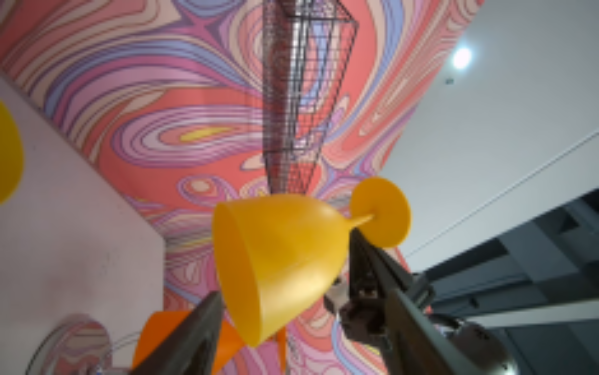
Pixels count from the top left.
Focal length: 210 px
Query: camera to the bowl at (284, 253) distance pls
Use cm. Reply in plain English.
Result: 12.1cm.
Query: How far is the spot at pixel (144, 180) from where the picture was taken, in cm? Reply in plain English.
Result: Looks like 58.0cm.
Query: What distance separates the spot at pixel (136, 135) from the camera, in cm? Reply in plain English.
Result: Somewhere near 47.6cm.
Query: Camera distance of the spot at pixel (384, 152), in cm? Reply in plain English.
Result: Estimated at 89.1cm.
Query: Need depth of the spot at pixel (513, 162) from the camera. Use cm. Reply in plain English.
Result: Roughly 137.0cm from the viewpoint.
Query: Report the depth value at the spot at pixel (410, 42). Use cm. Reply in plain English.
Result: Somewhere near 53.6cm.
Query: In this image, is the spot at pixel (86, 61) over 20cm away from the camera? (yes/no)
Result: Yes
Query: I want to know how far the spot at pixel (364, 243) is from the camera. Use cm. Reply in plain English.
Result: Somewhere near 24.4cm.
